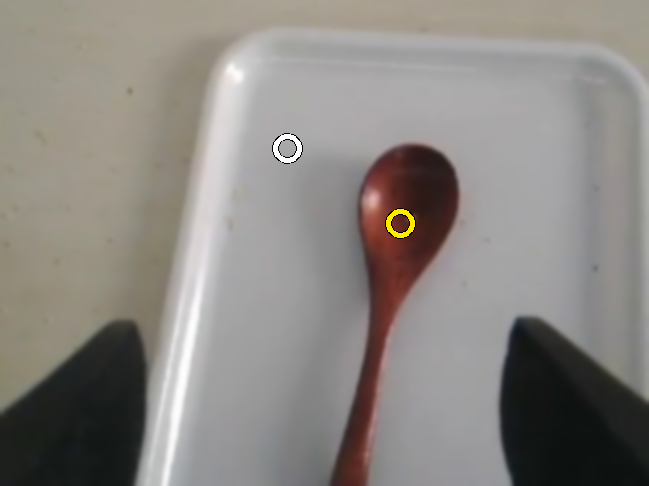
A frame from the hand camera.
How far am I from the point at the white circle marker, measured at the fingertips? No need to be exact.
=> about 228 mm
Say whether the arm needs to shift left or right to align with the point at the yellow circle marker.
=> right
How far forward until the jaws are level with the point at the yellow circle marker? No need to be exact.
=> about 186 mm
